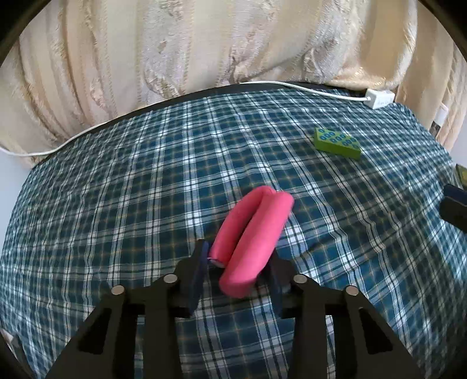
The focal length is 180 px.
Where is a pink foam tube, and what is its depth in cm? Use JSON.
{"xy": [253, 250], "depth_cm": 9.4}
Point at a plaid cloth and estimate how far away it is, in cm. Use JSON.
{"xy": [114, 209], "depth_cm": 15.9}
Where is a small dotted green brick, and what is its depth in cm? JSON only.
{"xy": [336, 142], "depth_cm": 18.1}
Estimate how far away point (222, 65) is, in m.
0.282
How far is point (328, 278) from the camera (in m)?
0.109
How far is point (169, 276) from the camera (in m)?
0.076
